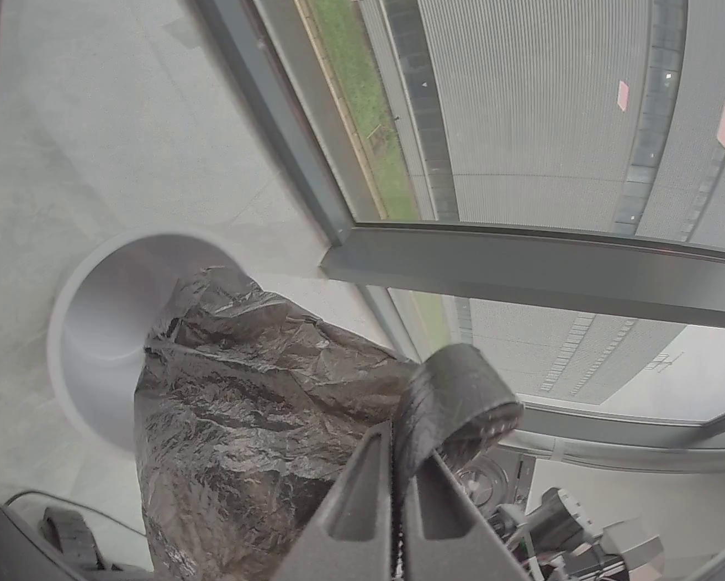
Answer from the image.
Which is nearer to us in this shot, pixel x=489, y=201 or pixel x=521, y=118? pixel x=521, y=118
What depth would a depth sensor at the camera report for pixel x=247, y=123 in inches? Round it. 20
In the actual world, pixel x=406, y=309 is how far from pixel x=136, y=363 in inches? Round it. 36
Find the distance between pixel x=513, y=228 and the camera. In inches, please. Round it. 24
Which sits further from the lens, pixel x=406, y=309 or pixel x=136, y=363? pixel x=406, y=309
